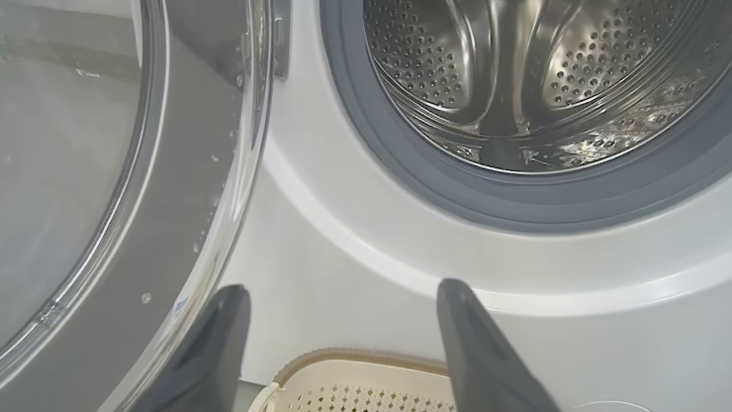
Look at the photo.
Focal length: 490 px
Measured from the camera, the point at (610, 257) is 40.3 cm away.
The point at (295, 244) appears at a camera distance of 41.6 cm.
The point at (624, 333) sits 42.4 cm from the camera.
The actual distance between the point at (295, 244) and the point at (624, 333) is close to 29.3 cm.
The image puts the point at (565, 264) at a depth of 41.3 cm.
